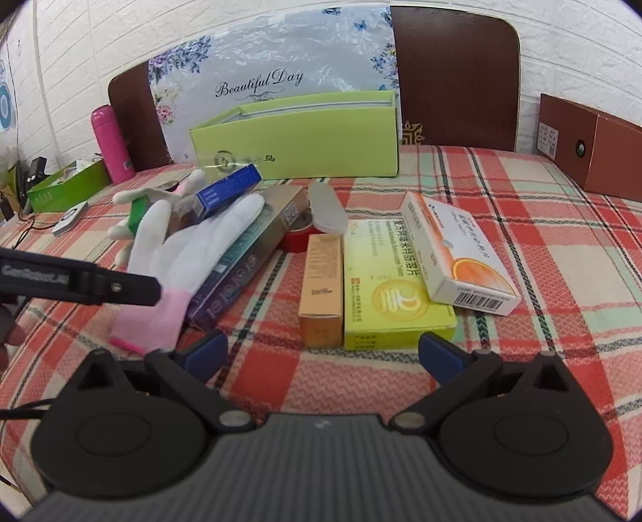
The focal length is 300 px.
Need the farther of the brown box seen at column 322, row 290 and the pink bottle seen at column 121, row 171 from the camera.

the pink bottle

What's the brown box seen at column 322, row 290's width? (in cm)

2.4 cm

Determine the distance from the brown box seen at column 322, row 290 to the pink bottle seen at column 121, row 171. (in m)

0.650 m

